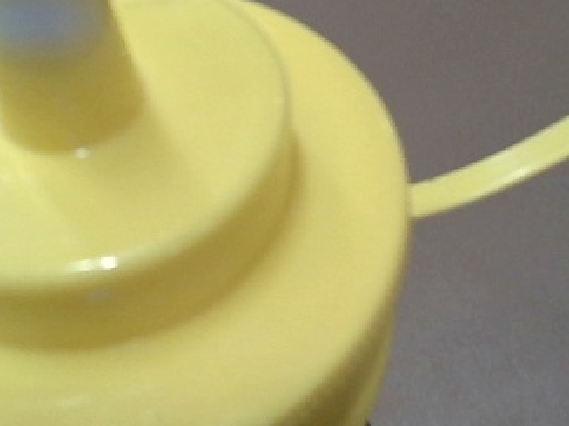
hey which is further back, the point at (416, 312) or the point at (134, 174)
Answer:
point at (416, 312)
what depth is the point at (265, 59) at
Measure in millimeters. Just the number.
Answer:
74
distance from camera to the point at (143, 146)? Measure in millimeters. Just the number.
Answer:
66
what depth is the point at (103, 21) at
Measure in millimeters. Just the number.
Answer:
64
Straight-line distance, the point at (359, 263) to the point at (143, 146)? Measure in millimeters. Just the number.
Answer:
25
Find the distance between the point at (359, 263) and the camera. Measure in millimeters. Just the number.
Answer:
72
